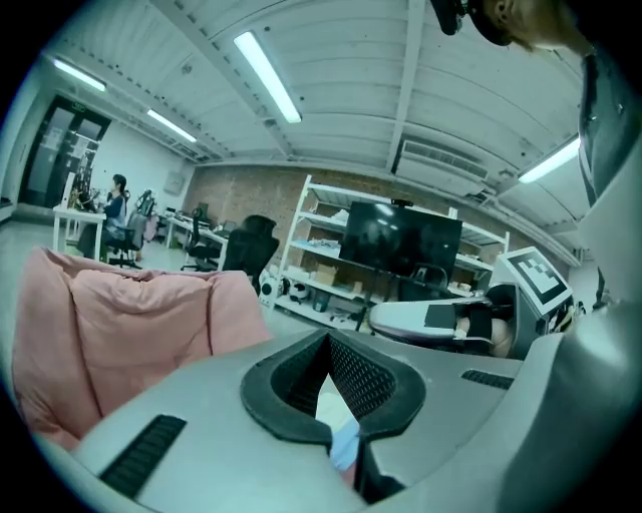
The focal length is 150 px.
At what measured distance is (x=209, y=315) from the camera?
35.6 centimetres

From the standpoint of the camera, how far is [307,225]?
256.0cm

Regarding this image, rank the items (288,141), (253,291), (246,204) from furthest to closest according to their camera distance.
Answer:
(246,204), (288,141), (253,291)

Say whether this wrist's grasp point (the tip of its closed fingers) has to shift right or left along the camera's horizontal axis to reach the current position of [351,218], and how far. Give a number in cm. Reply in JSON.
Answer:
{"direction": "right", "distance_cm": 31.1}

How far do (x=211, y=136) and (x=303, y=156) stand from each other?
238.0 cm

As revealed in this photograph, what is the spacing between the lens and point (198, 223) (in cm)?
213.5

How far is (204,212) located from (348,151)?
3282 mm

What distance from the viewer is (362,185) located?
2.439m

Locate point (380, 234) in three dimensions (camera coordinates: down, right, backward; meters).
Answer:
(-0.226, 0.605, -1.562)

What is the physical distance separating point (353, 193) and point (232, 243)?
1.507 meters

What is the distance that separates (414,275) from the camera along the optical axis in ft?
3.754

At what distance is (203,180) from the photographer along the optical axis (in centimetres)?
350.7

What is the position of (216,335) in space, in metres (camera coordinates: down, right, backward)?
(0.219, -0.298, -0.339)

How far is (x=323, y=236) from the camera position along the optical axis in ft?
8.134

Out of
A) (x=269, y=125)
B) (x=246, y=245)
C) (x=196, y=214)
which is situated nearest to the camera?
(x=246, y=245)

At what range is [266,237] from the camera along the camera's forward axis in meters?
1.224

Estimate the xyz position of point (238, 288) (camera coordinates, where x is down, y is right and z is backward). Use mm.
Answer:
(99, -264, -426)

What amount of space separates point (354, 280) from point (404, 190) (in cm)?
171.5

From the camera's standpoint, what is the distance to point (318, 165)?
2.572 m

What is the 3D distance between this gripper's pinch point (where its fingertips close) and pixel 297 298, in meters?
2.141

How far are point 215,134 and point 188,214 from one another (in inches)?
92.86

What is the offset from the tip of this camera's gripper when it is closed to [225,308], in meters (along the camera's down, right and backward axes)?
(0.095, -0.289, -0.265)

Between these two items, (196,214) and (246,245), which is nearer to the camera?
(246,245)

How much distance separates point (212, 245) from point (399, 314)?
3184 millimetres

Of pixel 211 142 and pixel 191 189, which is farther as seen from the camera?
pixel 191 189

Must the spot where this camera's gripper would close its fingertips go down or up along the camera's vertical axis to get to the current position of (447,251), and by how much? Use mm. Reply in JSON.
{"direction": "up", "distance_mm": 92}

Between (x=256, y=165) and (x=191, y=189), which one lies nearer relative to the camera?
(x=256, y=165)
